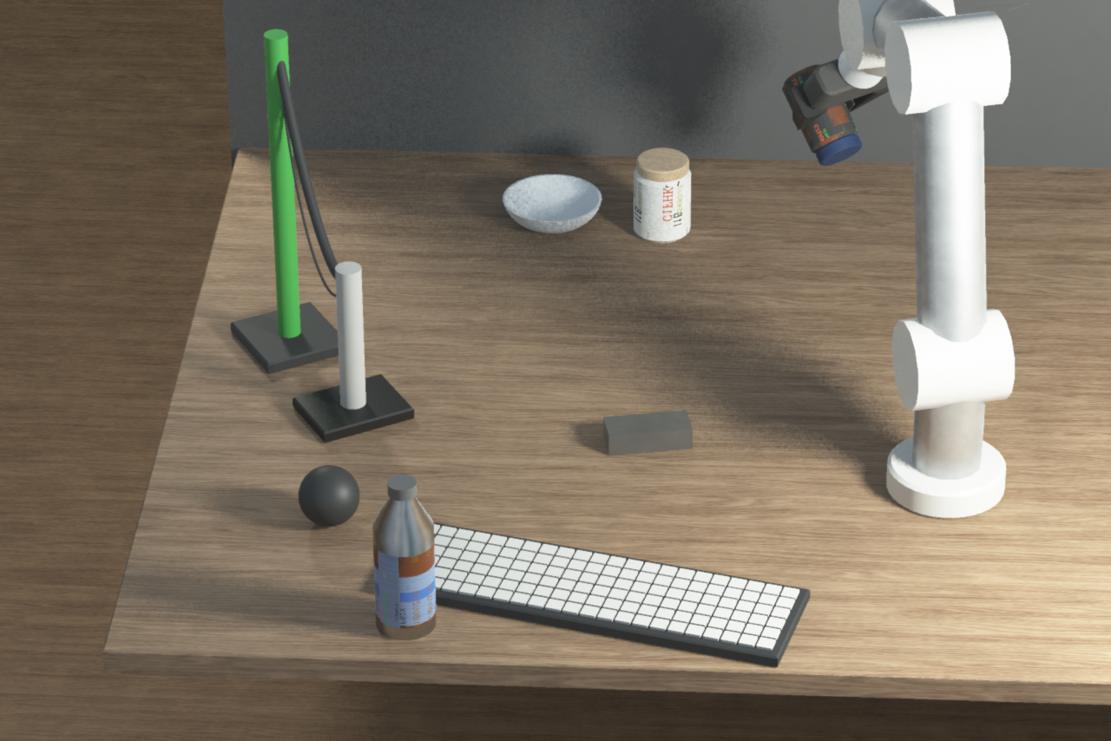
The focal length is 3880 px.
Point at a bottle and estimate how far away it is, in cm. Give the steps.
Location: (404, 564)
Endpoints: (373, 558), (434, 556)
Size in pixels = √((434 - 373)² + (558 - 556)²) = 61 px
Physical size ≈ 6.2 cm
Depth = focal length × physical size / size in pixels = 3880 × 6.2 / 61 = 394.4 cm
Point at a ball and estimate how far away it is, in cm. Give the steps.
Location: (329, 495)
Endpoints: (329, 465), (329, 526)
Size in pixels = 526 - 465 = 61 px
Physical size ≈ 6.5 cm
Depth = focal length × physical size / size in pixels = 3880 × 6.5 / 61 = 413.4 cm
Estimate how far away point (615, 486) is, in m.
4.268
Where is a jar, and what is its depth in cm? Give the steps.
Location: (662, 195)
Endpoints: (662, 147), (662, 242)
Size in pixels = 242 - 147 = 95 px
Physical size ≈ 11.5 cm
Depth = focal length × physical size / size in pixels = 3880 × 11.5 / 95 = 469.7 cm
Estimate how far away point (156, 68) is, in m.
6.665
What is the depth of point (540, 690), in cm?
512.6
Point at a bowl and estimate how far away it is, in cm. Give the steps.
Location: (552, 202)
Endpoints: (504, 203), (600, 203)
Size in pixels = 600 - 504 = 96 px
Physical size ≈ 11.7 cm
Depth = focal length × physical size / size in pixels = 3880 × 11.7 / 96 = 472.9 cm
